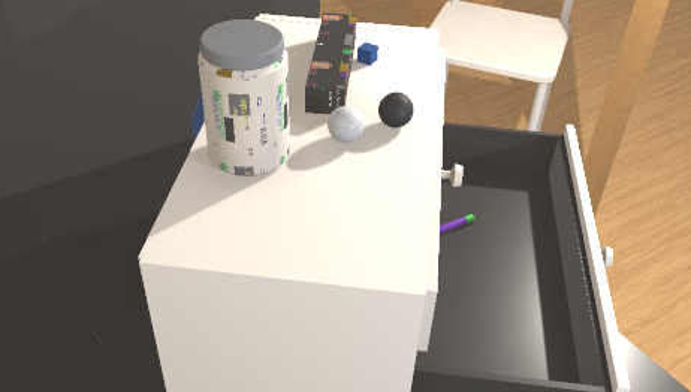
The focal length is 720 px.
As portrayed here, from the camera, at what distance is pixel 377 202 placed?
2.360 ft

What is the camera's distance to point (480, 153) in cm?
110.4

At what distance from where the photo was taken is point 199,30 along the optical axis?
1.32 meters

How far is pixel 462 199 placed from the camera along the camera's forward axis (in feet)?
3.46

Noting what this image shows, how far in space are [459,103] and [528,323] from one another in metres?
2.12

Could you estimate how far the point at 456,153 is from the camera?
1.11 meters

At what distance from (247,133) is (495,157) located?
51.6cm

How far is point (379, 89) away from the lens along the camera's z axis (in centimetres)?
89.0

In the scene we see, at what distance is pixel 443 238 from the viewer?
986mm

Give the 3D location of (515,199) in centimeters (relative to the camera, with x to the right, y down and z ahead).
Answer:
(24.9, 0.6, 105.8)

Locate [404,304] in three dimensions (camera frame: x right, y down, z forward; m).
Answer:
(0.052, 0.096, 0.633)

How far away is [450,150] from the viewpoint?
1107 millimetres

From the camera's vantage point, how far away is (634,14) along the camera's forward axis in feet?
6.23

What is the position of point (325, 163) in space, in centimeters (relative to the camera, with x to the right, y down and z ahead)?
(-2.2, -3.4, 76.7)
